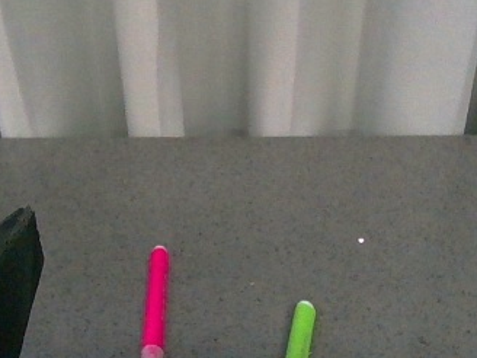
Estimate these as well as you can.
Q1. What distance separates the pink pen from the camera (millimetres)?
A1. 445 mm

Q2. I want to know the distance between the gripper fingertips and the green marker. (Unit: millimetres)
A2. 344 mm

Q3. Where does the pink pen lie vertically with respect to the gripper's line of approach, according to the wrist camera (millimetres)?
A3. 275 mm down

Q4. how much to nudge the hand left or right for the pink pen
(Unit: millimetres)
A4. 58 mm left

